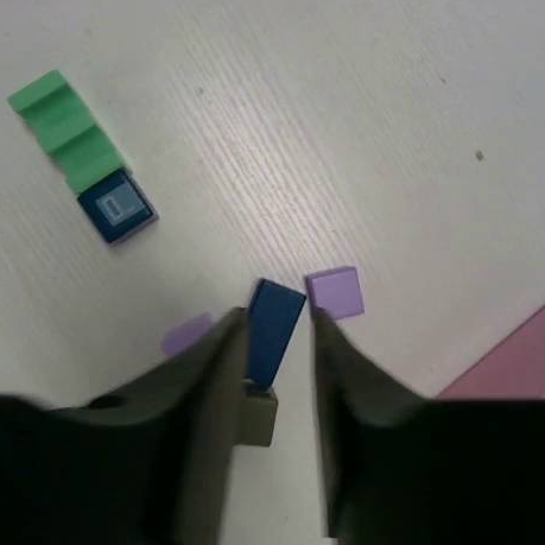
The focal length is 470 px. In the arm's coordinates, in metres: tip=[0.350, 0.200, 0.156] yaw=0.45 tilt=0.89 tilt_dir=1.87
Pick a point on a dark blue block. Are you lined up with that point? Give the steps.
Dark blue block: at (276, 308)
Spot straight below the gripper: (245, 291)
Gap right in the image: about 0.017 m
Gap up in the image: about -0.008 m
Image right, in the arm's axes = (cos(yaw), sin(yaw)) = (cos(0.45), sin(0.45)) = (0.900, 0.435)
Image up, in the arm's axes = (-sin(yaw), cos(yaw)) = (-0.435, 0.900)
Move = gap right * image right + gap up * image up = 0.017 * (0.900, 0.435) + (-0.008) * (-0.435, 0.900) = (0.019, 0.000) m
New position = tip + move = (0.350, 0.200) + (0.019, 0.000) = (0.369, 0.200) m
Distance to move = sqrt(0.019^2 + 0.000^2) = 0.019 m
Lined up (within 0.02 m)? 0.019 < 0.02, so yes
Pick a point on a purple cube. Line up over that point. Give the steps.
Purple cube: at (334, 289)
Spot straight below the gripper: (245, 291)
Gap right in the image: about 0.052 m
Gap up in the image: about 0.003 m
Image right, in the arm's axes = (cos(yaw), sin(yaw)) = (cos(0.45), sin(0.45)) = (0.900, 0.435)
Image up, in the arm's axes = (-sin(yaw), cos(yaw)) = (-0.435, 0.900)
Move = gap right * image right + gap up * image up = 0.052 * (0.900, 0.435) + 0.003 * (-0.435, 0.900) = (0.045, 0.025) m
New position = tip + move = (0.350, 0.200) + (0.045, 0.025) = (0.395, 0.225) m
Distance to move = sqrt(0.045^2 + 0.025^2) = 0.051 m
Lined up already (within 0.02 m)? 0.051 >= 0.02, so no
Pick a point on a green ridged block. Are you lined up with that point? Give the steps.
Green ridged block: at (67, 132)
Spot straight below the gripper: (245, 291)
Gap right in the image: about -0.096 m
Gap up in the image: about 0.085 m
Image right, in the arm's axes = (cos(yaw), sin(yaw)) = (cos(0.45), sin(0.45)) = (0.900, 0.435)
Image up, in the arm's axes = (-sin(yaw), cos(yaw)) = (-0.435, 0.900)
Move = gap right * image right + gap up * image up = -0.096 * (0.900, 0.435) + 0.085 * (-0.435, 0.900) = (-0.123, 0.035) m
New position = tip + move = (0.350, 0.200) + (-0.123, 0.035) = (0.227, 0.235) m
Distance to move = sqrt((-0.123)^2 + 0.035^2) = 0.128 m
Lined up (within 0.02 m)? 0.128 >= 0.02, so no
